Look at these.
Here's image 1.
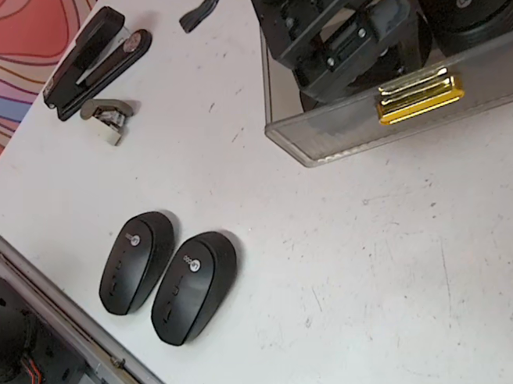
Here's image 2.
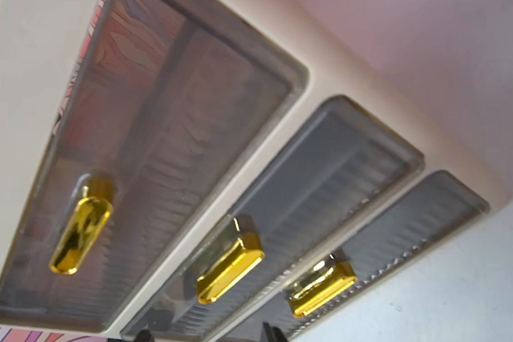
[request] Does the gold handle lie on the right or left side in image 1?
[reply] Right.
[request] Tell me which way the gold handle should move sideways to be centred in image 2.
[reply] Right.
